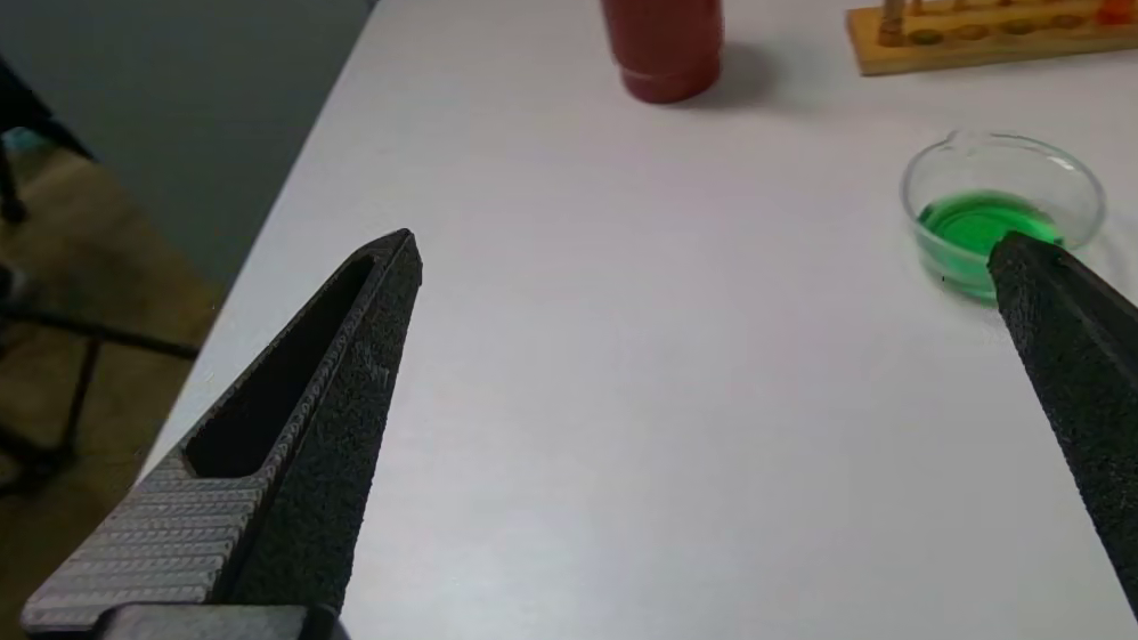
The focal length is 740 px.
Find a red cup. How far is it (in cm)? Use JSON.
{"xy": [659, 9], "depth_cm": 43.8}
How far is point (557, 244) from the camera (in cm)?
42.0
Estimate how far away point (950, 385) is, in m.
0.328
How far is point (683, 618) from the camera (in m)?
0.281
